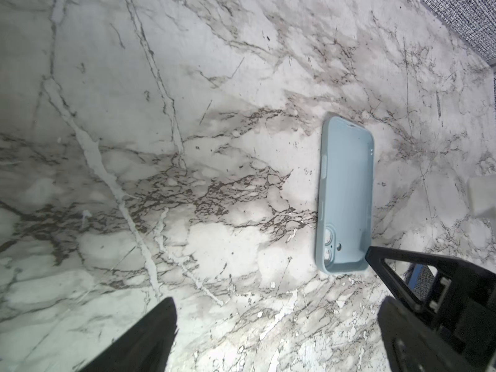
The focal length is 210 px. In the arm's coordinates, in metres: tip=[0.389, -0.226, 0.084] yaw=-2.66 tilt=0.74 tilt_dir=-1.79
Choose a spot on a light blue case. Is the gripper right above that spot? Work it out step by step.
Light blue case: pixel (347, 141)
Where the gripper would land: (222, 268)
Gap right in the image ≈ 0.139 m
Gap up in the image ≈ 0.113 m
Image right, in the arm's axes = (cos(yaw), sin(yaw)) = (cos(-2.66), sin(-2.66)) = (-0.886, -0.463)
Image up, in the arm's axes = (-sin(yaw), cos(yaw)) = (0.463, -0.886)
Move = gap right × image right + gap up × image up = 0.139 × (-0.886, -0.463) + 0.113 × (0.463, -0.886) = (-0.071, -0.164) m
Goal = tip + move = (0.389, -0.226) + (-0.071, -0.164) = (0.318, -0.390) m
Distance to move = √((-0.071)² + (-0.164)²) = 0.179 m
Lined up (within 0.02 m)? 0.179 ≥ 0.02, so no
